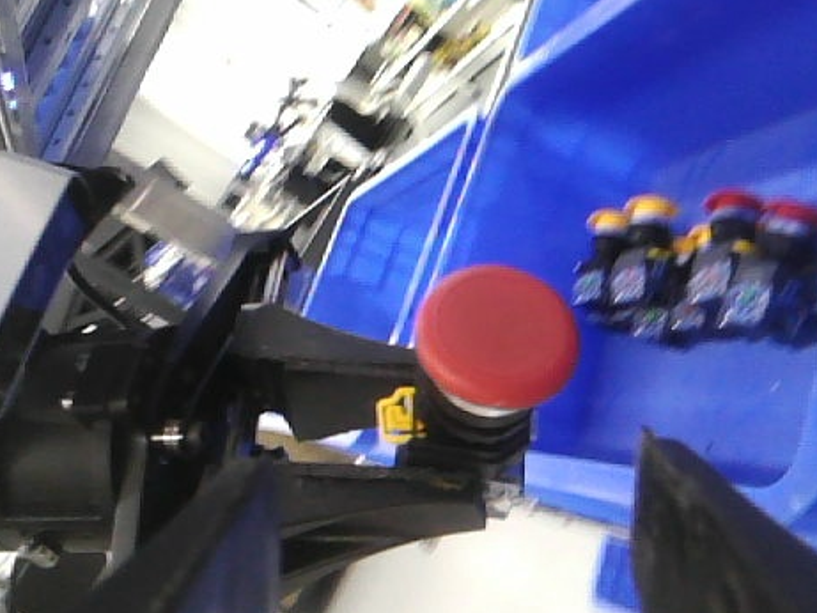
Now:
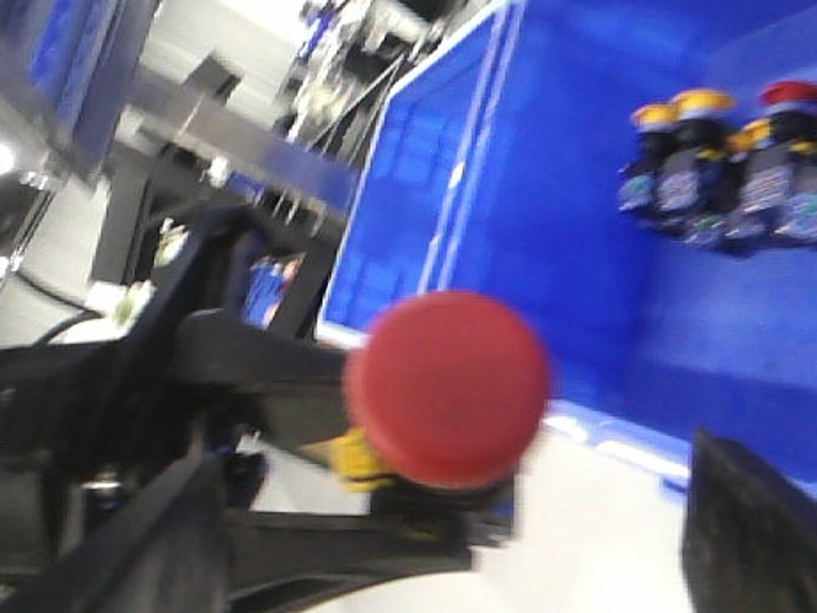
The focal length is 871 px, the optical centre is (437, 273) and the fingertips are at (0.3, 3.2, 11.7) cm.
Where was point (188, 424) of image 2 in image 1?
[231, 408]
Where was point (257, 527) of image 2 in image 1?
[302, 475]
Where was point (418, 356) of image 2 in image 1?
[472, 306]
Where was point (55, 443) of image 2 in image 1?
[130, 397]
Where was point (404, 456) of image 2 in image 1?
[459, 380]
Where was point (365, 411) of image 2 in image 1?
[426, 347]
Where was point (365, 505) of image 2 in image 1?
[398, 459]
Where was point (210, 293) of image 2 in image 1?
[250, 296]
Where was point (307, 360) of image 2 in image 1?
[348, 345]
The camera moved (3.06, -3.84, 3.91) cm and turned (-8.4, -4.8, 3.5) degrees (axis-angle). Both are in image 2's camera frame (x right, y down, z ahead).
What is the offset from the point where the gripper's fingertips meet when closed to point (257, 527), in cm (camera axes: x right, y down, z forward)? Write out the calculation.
In image 1: (302, 475)
Lens distortion: small
With the camera's turn undone = (302, 475) rotated by (8.4, 4.8, -3.5) degrees = (387, 348)
Parallax in y = 348 - 527 = -179 px
Pixels from centre = 348 - 273 = 75 px
Depth = (focal length * move down - pixels from centre * move ahead) / parallax = (871 * (-3.84) - 75 * 3.91) / (-179) = (-3344.64 - 293.25) / (-179) = -3637.89 / (-179) = 20.3 cm
Right of the camera = (x - centre x) * depth / focal length = (257 - 437) * 20.3 / 871 = -4.2 cm
Down from the camera = (y - centre y) * depth / focal length = (527 - 273) * 20.3 / 871 = 5.9 cm
From the fingertips = (right, down, depth) - fingertips = (-4.2, 5.9, 20.3) - (0.3, 3.2, 11.7) = (-4.5, 2.7, 8.6) cm
Between the fingers? no
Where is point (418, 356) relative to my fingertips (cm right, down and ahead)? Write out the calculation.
In image 1: (472, 306)
Lens distortion: small
With the camera's turn undone = (472, 306) rotated by (8.4, 4.8, -3.5) degrees = (544, 173)
Parallax in y = 173 - 356 = -183 px
Pixels from centre = 173 - 273 = -100 px
Depth = (focal length * move down - pixels from centre * move ahead) / parallax = (871 * (-3.84) - (-100) * 3.91) / (-183) = (-3344.64 - (-391)) / (-183) = -2953.64 / (-183) = 16.1 cm
Right of the camera = (x - centre x) * depth / focal length = (418 - 437) * 16.1 / 871 = -0.4 cm
Down from the camera = (y - centre y) * depth / focal length = (356 - 273) * 16.1 / 871 = 1.5 cm
From the fingertips = (right, down, depth) - fingertips = (-0.4, 1.5, 16.1) - (0.3, 3.2, 11.7) = (-0.7, -1.7, 4.4) cm
Between the fingers? no
